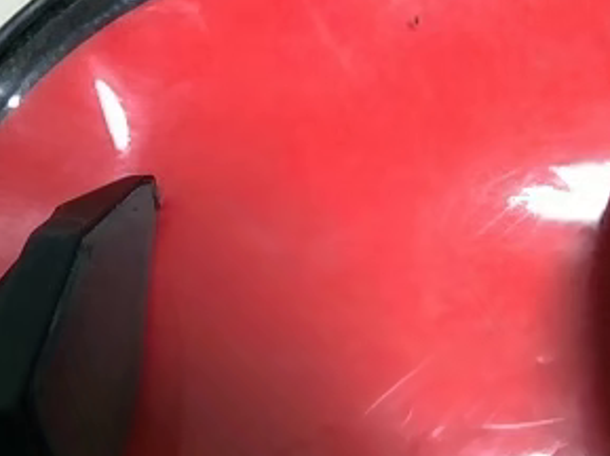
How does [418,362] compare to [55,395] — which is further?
[418,362]

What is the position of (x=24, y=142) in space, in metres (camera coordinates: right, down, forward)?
(-0.043, -0.013, 0.128)

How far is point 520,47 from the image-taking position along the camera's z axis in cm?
13.2

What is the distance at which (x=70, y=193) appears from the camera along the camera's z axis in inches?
4.95

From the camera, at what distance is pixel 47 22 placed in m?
0.13

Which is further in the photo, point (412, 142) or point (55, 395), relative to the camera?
point (412, 142)

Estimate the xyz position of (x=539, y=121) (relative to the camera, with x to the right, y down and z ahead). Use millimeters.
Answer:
(37, -17, 129)

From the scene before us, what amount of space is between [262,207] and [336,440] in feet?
0.12

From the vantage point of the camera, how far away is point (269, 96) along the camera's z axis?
13.0 centimetres

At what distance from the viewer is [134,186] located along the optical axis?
117 millimetres

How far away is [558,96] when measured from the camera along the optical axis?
0.427 ft

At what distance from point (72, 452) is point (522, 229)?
0.232ft

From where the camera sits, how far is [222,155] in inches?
5.01

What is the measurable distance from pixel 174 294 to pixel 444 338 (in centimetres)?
4.0

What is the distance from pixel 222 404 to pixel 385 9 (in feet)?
0.22

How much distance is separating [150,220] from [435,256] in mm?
42

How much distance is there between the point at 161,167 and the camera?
0.415 ft

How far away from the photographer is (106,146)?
0.418ft

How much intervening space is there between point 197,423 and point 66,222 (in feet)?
0.12

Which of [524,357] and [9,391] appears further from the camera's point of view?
[524,357]

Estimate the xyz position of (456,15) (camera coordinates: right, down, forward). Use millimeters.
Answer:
(25, -35, 134)
